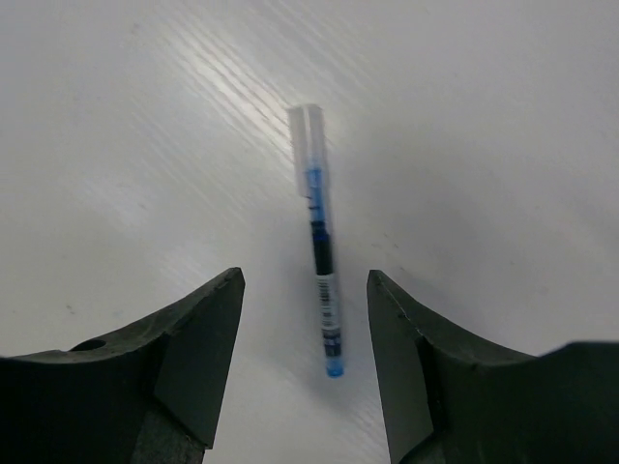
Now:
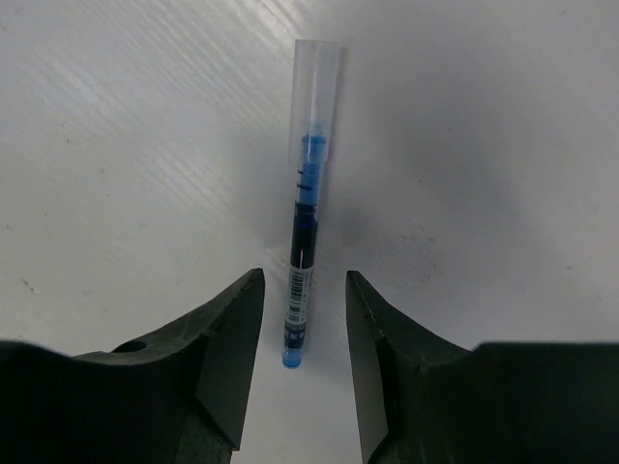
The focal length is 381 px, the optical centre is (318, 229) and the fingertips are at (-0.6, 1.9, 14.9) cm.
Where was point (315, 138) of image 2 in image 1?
[314, 170]
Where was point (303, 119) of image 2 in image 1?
[304, 158]
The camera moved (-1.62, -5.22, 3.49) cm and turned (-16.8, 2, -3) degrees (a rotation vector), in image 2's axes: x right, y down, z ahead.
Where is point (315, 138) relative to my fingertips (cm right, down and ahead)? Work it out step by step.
In image 1: (314, 170)
Lens distortion: small
With the camera's turn undone = (314, 170) rotated by (16.8, -2, 3) degrees = (306, 46)
Parallax in y = 46 - 138 = -92 px
Pixels from centre = 46 - 229 = -183 px
Depth = (focal length × move down - pixels from centre × move ahead) / parallax = (381 × (-5.22) - (-183) × 3.49) / (-92) = (-1988.82 - (-638.67)) / (-92) = -1350.15 / (-92) = 14.7 cm
Right of the camera = (x - centre x) × depth / focal length = (315 - 318) × 14.7 / 381 = -0.1 cm
Down from the camera = (y - centre y) × depth / focal length = (138 - 229) × 14.7 / 381 = -3.5 cm
From the fingertips = (right, down, depth) - fingertips = (-0.1, -3.5, 14.7) - (-0.6, 1.9, 14.9) = (0.5, -5.4, -0.2) cm
Between the fingers? no
